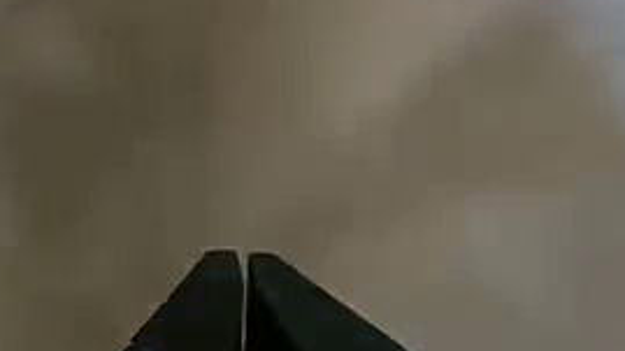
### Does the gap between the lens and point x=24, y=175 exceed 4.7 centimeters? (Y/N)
Y

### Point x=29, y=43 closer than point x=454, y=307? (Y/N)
Y

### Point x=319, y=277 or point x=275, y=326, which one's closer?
Point x=275, y=326

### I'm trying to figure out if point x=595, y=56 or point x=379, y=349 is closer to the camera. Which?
Point x=379, y=349

